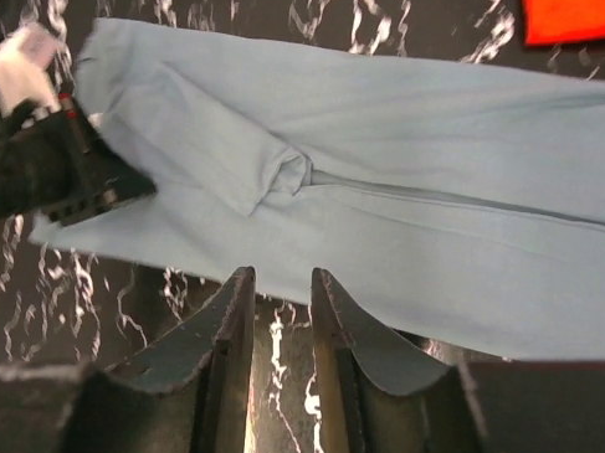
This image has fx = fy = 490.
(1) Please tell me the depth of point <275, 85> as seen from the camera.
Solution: 47 centimeters
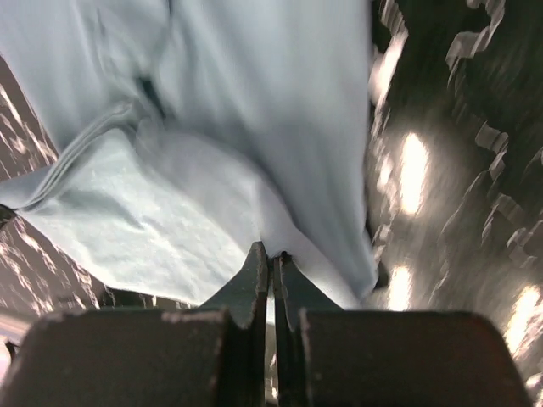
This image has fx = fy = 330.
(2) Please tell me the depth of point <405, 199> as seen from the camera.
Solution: 20 centimeters
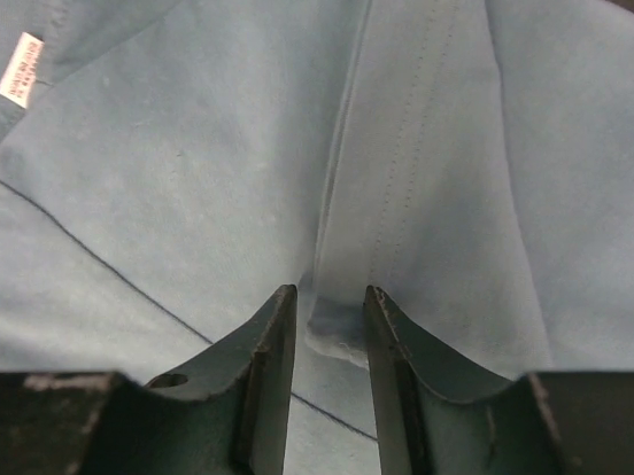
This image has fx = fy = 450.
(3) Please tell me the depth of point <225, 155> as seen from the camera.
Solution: 16 centimeters
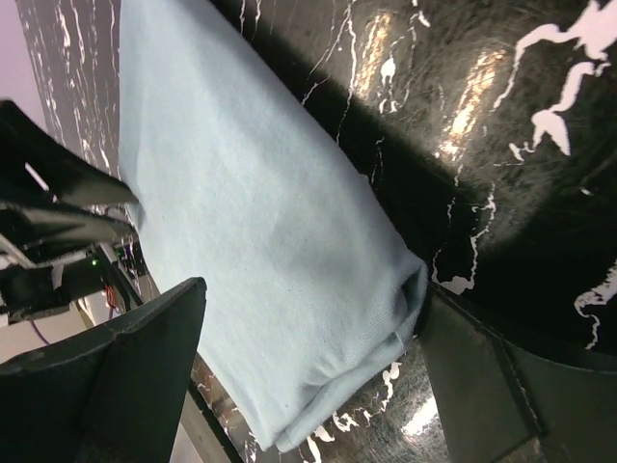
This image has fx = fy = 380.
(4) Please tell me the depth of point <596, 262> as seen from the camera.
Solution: 10 centimeters
